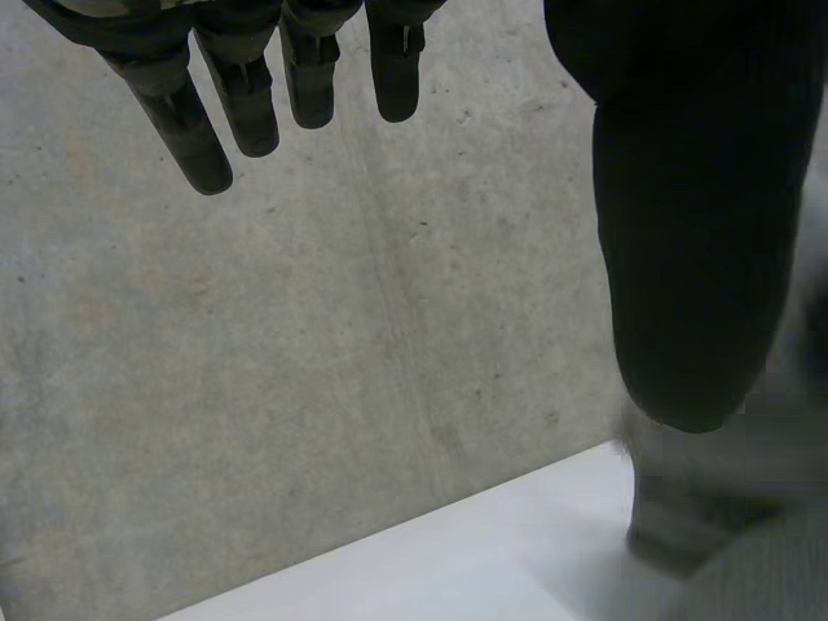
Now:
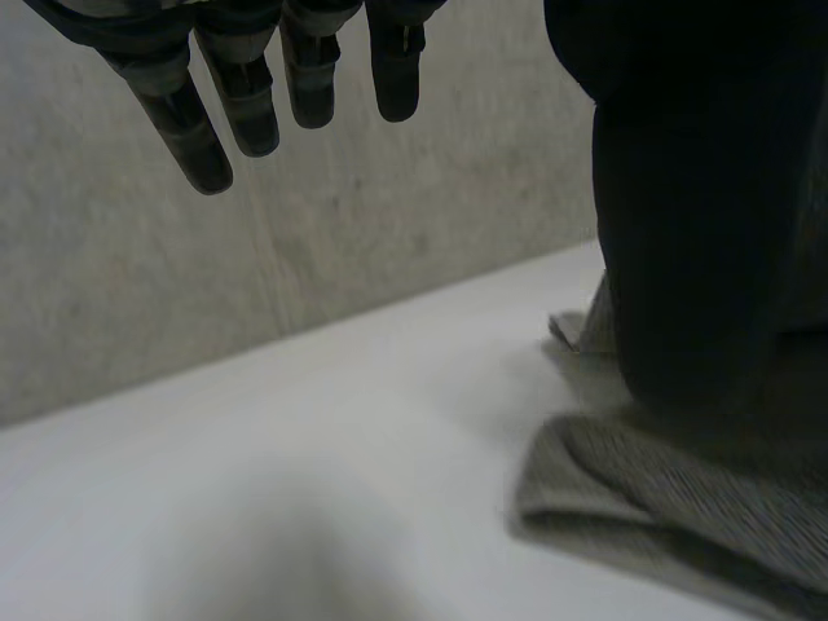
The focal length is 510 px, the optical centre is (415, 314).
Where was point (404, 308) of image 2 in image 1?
[538, 479]
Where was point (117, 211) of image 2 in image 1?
[321, 418]
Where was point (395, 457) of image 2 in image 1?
out of view
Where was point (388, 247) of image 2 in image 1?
[523, 425]
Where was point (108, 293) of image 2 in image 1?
[313, 479]
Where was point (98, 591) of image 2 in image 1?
out of view
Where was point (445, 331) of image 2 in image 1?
[577, 517]
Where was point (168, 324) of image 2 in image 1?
[354, 499]
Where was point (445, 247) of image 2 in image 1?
[573, 420]
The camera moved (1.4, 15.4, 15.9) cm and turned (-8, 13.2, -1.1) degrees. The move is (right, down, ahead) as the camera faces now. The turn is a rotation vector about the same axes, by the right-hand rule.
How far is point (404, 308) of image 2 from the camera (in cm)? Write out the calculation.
In image 1: (538, 479)
Lens distortion: small
Corrected for the turn = (538, 479) rotated by (8, -13.2, 1.1) degrees = (414, 401)
Disparity in y = 401 - 308 = 93 px
Pixels from centre = 401 - 314 = 87 px
Depth = (focal length × move down - pixels from centre × move ahead) / disparity = (510 × 15.4 - 87 × 15.9) / 93 = (7854 - 1383.3) / 93 = 6470.7 / 93 = 69.6 cm
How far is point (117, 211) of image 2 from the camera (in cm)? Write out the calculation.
In image 1: (321, 418)
Lens distortion: small
Corrected for the turn = (321, 418) rotated by (8, -13.2, 1.1) degrees = (193, 347)
Disparity in y = 347 - 211 = 136 px
Pixels from centre = 347 - 314 = 33 px
Depth = (focal length × move down - pixels from centre × move ahead) / disparity = (510 × 15.4 - 33 × 15.9) / 136 = (7854 - 524.7) / 136 = 7329.3 / 136 = 53.9 cm
